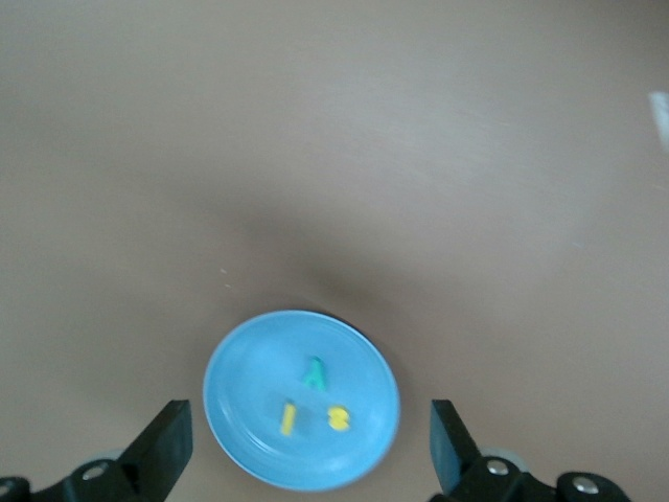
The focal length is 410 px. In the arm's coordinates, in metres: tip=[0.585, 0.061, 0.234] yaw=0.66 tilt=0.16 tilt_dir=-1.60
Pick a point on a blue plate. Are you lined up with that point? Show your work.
Blue plate: at (303, 396)
Spot straight below the gripper: (352, 265)
Error right in the image: about -0.054 m
Error up in the image: about -0.141 m
Image right, in the arm's axes = (cos(yaw), sin(yaw)) = (cos(0.66), sin(0.66)) = (0.790, 0.613)
Image up, in the arm's axes = (-sin(yaw), cos(yaw)) = (-0.613, 0.790)
Move = error right * image right + error up * image up = -0.054 * (0.790, 0.613) + (-0.141) * (-0.613, 0.790) = (0.044, -0.144) m
New position = tip + move = (0.585, 0.061) + (0.044, -0.144) = (0.629, -0.083) m
Length of the move = sqrt(0.044^2 + (-0.144)^2) = 0.151 m
Lined up (within 0.02 m)? 0.151 >= 0.02, so no
